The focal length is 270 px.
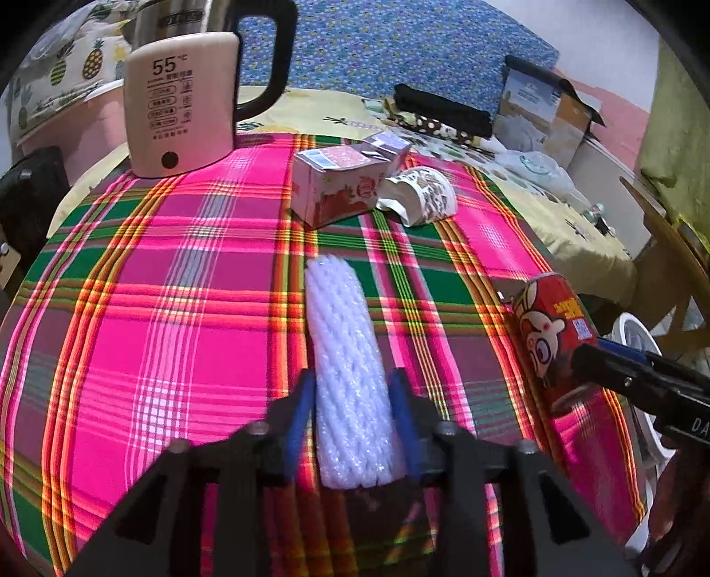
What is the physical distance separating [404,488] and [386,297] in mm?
113

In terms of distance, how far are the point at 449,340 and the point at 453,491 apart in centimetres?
12.0

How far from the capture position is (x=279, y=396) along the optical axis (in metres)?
0.12

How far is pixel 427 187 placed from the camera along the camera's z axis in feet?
0.74

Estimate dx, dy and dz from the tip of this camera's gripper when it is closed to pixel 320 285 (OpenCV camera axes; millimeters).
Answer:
(-16, -45, 12)

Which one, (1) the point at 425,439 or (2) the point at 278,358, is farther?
(2) the point at 278,358

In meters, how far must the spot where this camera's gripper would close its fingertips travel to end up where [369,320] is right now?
0.03

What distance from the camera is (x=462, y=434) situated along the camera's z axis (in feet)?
0.24

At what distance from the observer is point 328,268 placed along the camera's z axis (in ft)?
0.49

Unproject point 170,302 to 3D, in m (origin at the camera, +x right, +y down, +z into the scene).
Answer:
(-0.107, -0.002, 0.136)

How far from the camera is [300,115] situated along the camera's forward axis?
69.8 cm

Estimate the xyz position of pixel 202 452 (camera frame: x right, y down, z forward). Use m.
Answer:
(-0.045, 0.044, 0.065)

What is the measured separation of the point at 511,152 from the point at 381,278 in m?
1.16

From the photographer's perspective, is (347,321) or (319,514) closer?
(319,514)

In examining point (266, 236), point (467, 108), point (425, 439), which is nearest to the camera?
point (425, 439)

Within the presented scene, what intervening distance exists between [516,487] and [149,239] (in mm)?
248

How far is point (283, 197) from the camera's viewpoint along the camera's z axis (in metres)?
0.23

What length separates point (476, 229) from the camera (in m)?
0.26

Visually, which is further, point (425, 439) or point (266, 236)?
point (266, 236)

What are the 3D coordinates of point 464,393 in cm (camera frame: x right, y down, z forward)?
(6.5, 5.0, 14.1)

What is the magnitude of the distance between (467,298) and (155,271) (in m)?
0.22

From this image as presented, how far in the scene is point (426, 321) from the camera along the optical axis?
6.66 inches

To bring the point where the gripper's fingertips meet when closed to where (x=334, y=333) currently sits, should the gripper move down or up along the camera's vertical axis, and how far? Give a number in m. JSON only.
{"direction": "up", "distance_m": 0.022}

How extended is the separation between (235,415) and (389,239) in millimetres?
170

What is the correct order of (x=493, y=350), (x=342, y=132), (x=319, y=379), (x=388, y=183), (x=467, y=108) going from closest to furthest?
(x=319, y=379)
(x=493, y=350)
(x=388, y=183)
(x=342, y=132)
(x=467, y=108)

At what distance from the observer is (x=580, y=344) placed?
4.64 inches

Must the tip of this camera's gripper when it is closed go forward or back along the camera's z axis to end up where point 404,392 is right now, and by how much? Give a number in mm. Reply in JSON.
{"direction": "back", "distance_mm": 29}
